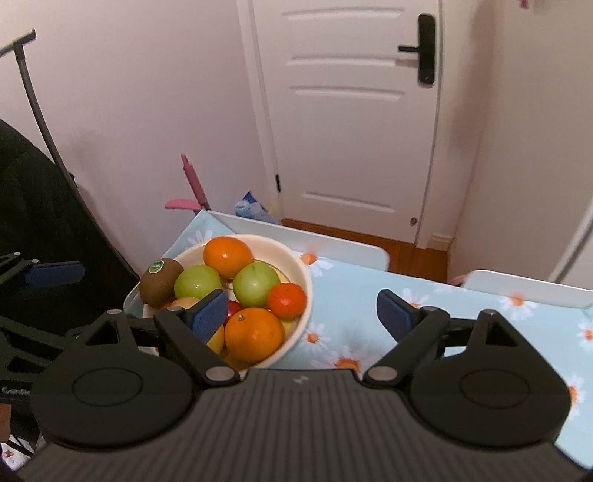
Tell me how far into the scene point (x=102, y=45) sits, measured from the camera. Tell me briefly. About 47.2 cm from the camera.
Tell me how far into the scene point (x=379, y=210) sits, measured from the camera. Tell me briefly. About 133.7 cm from the camera.
Tell me how far into the scene point (x=241, y=184) sits, measured from the camera. Tell me briefly. About 126.7 cm from the camera.
Tell me how far into the scene point (x=337, y=324) sits, measured from the camera. Tell me briefly. About 29.0 cm from the camera.
Tell me how far into the scene point (x=129, y=73) sits, measured from the camera. Tell me briefly. About 59.1 cm from the camera.
